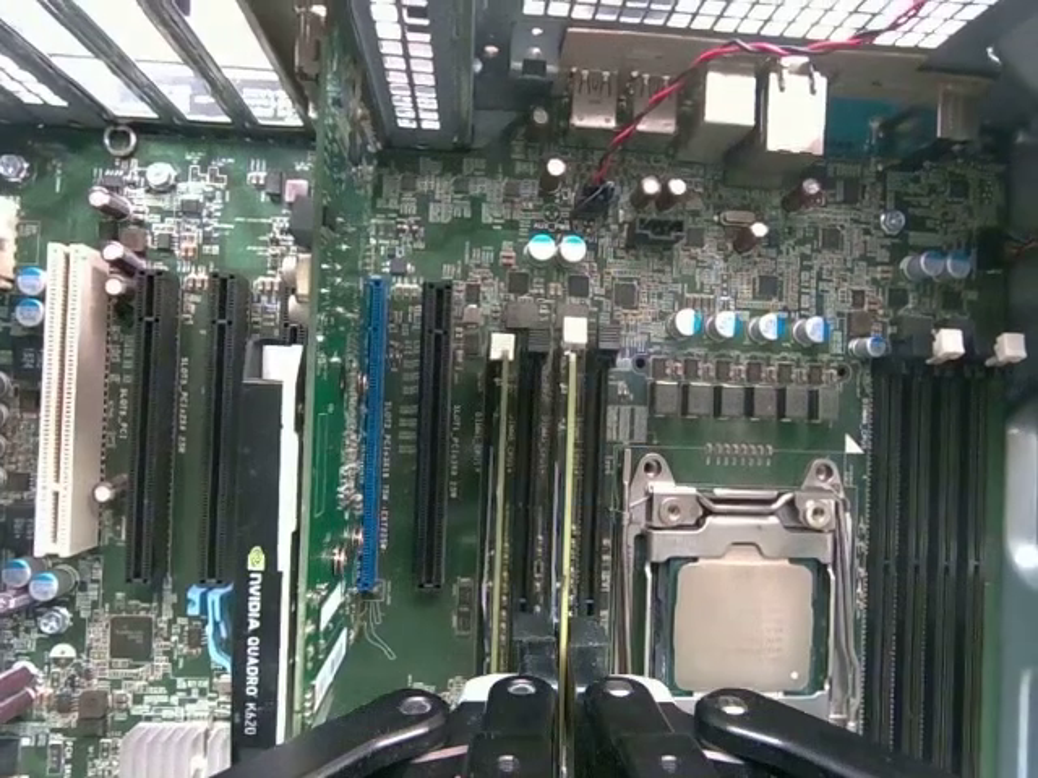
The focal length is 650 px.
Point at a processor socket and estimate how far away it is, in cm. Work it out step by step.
Pixel: (742, 616)
Edges: (673, 618), (811, 618)
Apparent span = 811 − 673 = 138 px
Physical span ≈ 4.4 cm
Distance from the camera = focal length × physical span / apparent span = 650 × 4.4 / 138 = 20.7 cm
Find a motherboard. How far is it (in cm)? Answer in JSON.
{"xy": [245, 213], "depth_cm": 19.2}
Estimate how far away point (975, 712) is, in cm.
20.5
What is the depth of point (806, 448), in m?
0.204
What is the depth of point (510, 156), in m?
0.199
